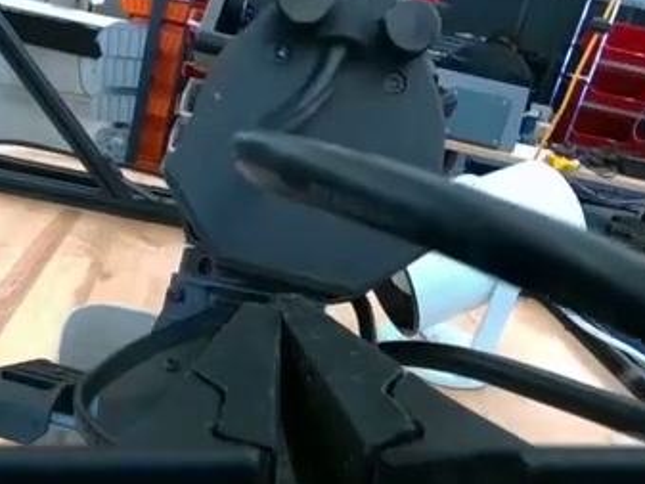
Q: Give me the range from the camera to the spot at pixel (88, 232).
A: 603mm
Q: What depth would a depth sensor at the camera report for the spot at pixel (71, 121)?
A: 623mm
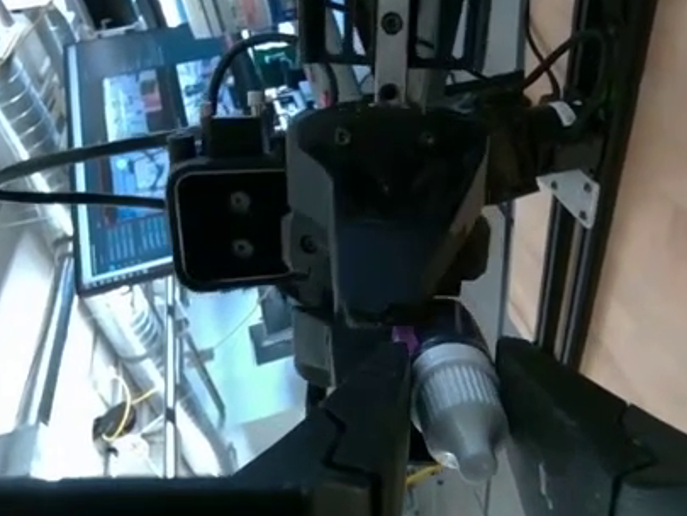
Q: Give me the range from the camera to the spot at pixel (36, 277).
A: 4412mm
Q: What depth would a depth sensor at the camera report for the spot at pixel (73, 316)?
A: 4414mm
